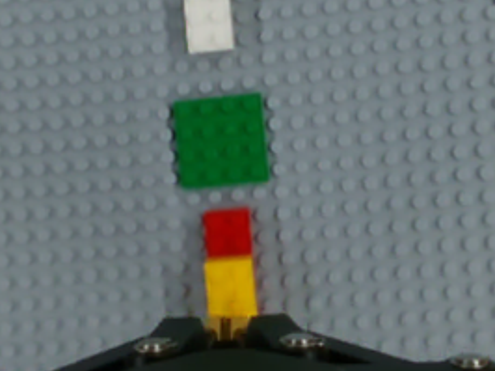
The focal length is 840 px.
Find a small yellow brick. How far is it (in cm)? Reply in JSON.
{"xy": [227, 271], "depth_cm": 28.2}
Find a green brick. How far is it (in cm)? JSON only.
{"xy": [218, 122], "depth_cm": 29.7}
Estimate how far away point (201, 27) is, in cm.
29.5
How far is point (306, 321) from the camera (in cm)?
29.5
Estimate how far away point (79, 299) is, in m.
0.30
